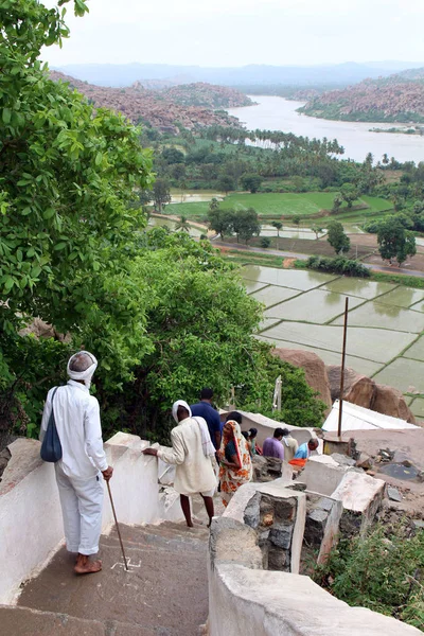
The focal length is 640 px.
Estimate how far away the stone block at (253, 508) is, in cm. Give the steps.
Edges: (256, 492), (254, 529)
True size ≈ 22.3 cm
Size in the image = √((256 - 254)² + (529 - 492)²) = 37 px
Distance from the camera = focal length × true size / size in the image = 640 × 22.3 / 37 = 385.7 cm
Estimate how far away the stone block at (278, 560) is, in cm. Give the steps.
Edges: (278, 548), (278, 570)
True size ≈ 13.7 cm
Size in the image = 570 - 548 = 22 px
Distance from the camera = focal length × true size / size in the image = 640 × 13.7 / 22 = 398.5 cm
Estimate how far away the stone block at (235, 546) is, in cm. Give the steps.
Edges: (208, 552), (262, 552)
True size ≈ 27.3 cm
Size in the image = 262 - 208 = 54 px
Distance from the camera = focal length × true size / size in the image = 640 × 27.3 / 54 = 323.6 cm
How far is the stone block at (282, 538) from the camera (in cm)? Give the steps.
Edges: (282, 525), (282, 548)
True size ≈ 14.8 cm
Size in the image = 548 - 525 = 23 px
Distance from the camera = focal length × true size / size in the image = 640 × 14.8 / 23 = 411.8 cm
